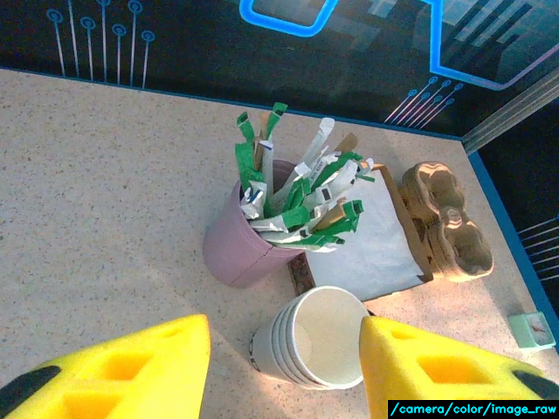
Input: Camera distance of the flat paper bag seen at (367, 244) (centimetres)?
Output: 53.4 centimetres from the camera.
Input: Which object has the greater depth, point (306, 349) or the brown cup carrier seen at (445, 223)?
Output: I'd go with the brown cup carrier seen at (445, 223).
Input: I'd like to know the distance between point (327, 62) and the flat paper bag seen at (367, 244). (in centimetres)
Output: About 31.3 centimetres.
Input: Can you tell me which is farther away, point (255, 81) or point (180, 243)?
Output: Point (255, 81), by depth.
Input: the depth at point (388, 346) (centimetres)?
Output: Roughly 7.2 centimetres.
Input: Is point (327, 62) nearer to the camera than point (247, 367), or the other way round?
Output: The closer one is point (247, 367).
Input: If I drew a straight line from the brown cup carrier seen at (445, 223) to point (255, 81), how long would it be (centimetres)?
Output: My estimate is 40.5 centimetres.
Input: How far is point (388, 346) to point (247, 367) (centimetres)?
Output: Close to 38.4 centimetres.
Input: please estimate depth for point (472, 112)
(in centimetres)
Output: Roughly 78.3 centimetres from the viewpoint.
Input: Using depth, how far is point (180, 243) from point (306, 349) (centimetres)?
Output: Best guess: 20.8 centimetres.
